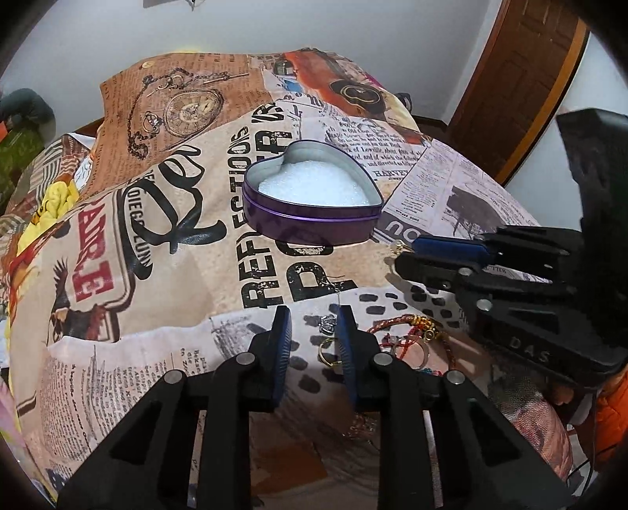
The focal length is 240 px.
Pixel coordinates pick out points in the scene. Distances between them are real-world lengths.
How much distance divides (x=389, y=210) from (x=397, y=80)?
5.698 ft

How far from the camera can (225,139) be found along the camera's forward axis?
0.241m

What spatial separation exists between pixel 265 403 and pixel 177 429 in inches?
1.19

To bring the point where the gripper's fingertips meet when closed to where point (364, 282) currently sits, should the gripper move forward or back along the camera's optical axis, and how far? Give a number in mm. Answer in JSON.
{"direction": "forward", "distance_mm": 23}

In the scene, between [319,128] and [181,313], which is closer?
[181,313]

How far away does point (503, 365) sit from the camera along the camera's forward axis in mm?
106

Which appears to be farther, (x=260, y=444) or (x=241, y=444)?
(x=260, y=444)

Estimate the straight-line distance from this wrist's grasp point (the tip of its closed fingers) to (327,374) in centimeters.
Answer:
3.4

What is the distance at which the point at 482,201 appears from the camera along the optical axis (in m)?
0.229

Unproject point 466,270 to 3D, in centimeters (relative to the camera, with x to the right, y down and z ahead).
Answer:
(7.8, 0.9, 10.6)

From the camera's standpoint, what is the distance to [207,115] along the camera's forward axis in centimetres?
37.7

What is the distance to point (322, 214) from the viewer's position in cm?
15.1

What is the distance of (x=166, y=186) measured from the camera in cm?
19.8

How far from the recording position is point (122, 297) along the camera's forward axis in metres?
0.136

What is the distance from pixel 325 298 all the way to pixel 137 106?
0.514 metres

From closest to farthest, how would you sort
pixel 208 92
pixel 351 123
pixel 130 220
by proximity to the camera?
pixel 130 220, pixel 351 123, pixel 208 92

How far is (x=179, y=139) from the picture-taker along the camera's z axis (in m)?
0.358

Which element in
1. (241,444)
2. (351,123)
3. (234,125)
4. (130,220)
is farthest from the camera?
(351,123)

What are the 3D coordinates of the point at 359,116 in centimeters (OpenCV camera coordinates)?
(11.1, -33.2, 51.5)

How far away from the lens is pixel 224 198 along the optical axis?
0.188 metres

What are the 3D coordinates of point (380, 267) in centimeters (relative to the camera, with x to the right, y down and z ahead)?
(4.7, 1.0, 16.6)

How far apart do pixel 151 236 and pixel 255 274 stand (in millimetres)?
111

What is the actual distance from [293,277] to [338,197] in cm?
6.8

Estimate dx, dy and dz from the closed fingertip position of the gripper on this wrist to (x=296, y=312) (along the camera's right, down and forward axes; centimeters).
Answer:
(-1.0, -0.1, 0.2)

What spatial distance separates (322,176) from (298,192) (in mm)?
33

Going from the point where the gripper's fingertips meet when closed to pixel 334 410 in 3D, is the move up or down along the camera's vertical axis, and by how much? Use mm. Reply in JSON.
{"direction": "down", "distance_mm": 40}

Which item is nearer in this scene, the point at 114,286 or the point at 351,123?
the point at 114,286
